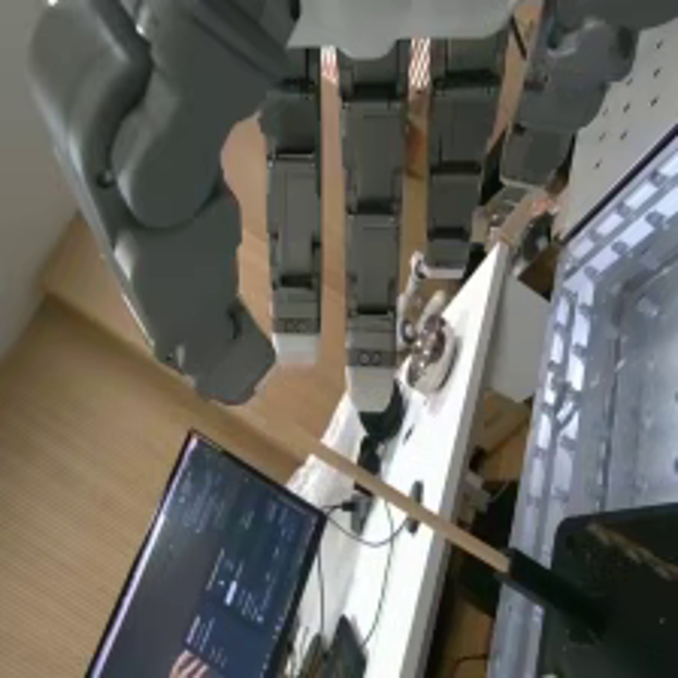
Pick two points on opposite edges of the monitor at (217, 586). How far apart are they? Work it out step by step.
Real span ≈ 32.1 cm
Edge pixels: (141, 553), (291, 618)
Apparent span = √((291 - 141)² + (618 - 553)²) = 163 px
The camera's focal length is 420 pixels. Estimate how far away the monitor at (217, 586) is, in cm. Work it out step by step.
Depth = focal length × real span / apparent span = 420 × 32.1 / 163 = 82.7 cm
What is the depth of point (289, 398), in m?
2.569
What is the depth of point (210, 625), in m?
0.804
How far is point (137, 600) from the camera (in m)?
0.815
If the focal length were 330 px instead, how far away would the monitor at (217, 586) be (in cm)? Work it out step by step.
Depth = focal length × real span / apparent span = 330 × 32.1 / 163 = 65.0 cm
